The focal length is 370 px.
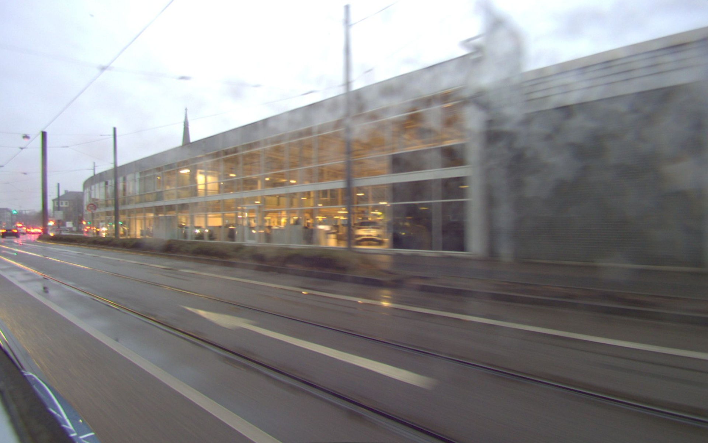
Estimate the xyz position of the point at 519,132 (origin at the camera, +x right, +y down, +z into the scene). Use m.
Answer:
(4.94, -2.48, 10.66)

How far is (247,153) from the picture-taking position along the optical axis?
23708 mm

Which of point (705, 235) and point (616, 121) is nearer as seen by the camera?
point (705, 235)

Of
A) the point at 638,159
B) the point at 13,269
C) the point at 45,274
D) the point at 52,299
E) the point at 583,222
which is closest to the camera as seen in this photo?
the point at 52,299

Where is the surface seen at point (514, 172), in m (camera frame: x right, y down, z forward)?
(5.35, -1.51, 11.89)

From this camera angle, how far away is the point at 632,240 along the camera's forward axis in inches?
391

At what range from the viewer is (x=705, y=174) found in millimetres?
8982

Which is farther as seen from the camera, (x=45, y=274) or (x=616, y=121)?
(x=45, y=274)

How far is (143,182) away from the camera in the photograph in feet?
106

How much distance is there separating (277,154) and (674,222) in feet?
74.2

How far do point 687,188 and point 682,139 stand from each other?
47.3 inches

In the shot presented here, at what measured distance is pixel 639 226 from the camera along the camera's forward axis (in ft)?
32.2

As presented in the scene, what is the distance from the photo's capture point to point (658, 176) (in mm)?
9561

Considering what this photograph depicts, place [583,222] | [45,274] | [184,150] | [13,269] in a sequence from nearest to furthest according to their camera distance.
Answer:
1. [583,222]
2. [45,274]
3. [13,269]
4. [184,150]

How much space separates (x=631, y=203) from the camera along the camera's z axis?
32.6 feet

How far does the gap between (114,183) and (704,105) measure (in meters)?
41.3

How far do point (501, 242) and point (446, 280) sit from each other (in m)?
4.42

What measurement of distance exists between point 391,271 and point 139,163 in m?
30.5

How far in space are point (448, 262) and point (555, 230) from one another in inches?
130

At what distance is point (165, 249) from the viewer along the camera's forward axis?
18.1 metres

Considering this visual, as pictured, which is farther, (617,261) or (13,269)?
(13,269)

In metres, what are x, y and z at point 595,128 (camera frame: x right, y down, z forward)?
(7.05, -2.54, 10.49)

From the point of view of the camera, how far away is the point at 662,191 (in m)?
9.50
